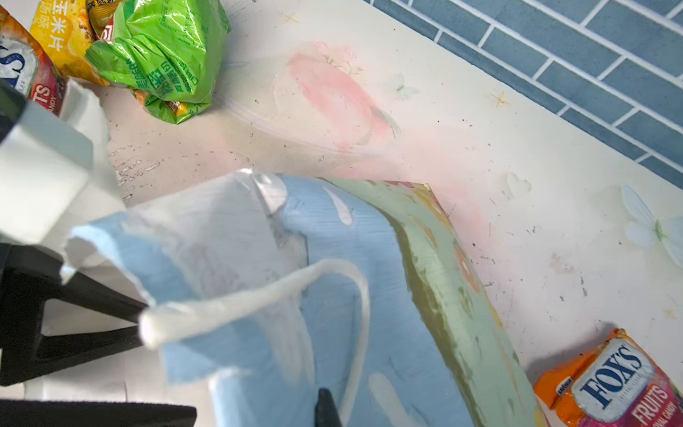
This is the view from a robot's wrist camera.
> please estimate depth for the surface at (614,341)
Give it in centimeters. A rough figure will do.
36
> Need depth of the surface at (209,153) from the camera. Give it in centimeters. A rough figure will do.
36
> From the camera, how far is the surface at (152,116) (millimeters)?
363
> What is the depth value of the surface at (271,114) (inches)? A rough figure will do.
16
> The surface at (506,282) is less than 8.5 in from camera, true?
no
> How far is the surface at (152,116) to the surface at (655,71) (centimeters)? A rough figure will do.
62
